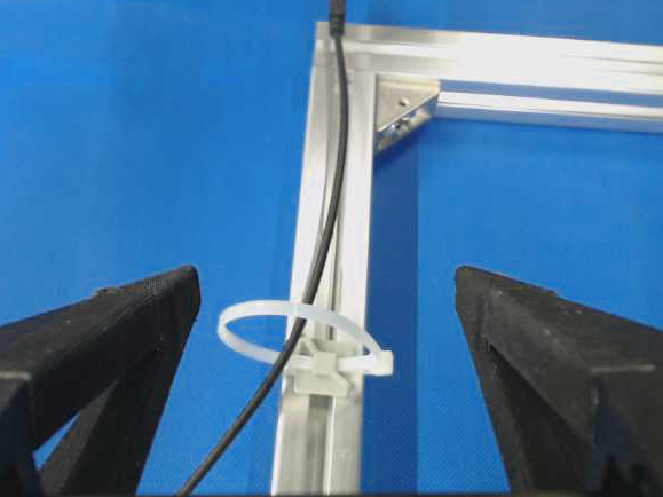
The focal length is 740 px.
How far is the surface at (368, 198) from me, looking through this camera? Approximately 299 millimetres
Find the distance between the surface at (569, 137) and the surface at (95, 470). Approximately 293 millimetres
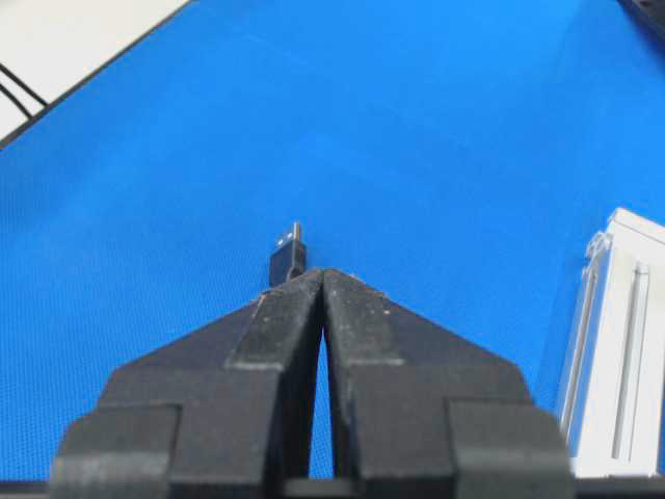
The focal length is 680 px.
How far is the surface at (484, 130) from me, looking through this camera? Approximately 381 millimetres
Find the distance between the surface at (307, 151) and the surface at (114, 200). Approximately 98 millimetres
